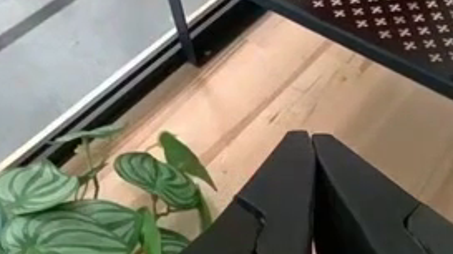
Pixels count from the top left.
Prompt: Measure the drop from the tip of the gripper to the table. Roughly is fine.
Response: I'd estimate 0.26 m.

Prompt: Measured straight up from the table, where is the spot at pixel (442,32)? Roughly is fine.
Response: It's 0.13 m up.

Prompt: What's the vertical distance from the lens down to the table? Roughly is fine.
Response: The camera is at 0.36 m.

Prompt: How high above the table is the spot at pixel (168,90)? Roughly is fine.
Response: It's 0.00 m up.

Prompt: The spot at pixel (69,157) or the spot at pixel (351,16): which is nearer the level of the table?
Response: It's the spot at pixel (69,157).

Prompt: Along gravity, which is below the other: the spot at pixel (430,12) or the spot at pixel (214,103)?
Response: The spot at pixel (214,103) is lower.

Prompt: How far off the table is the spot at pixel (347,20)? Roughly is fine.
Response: It's 0.14 m up.

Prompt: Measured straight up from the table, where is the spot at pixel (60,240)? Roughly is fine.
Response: It's 0.13 m up.

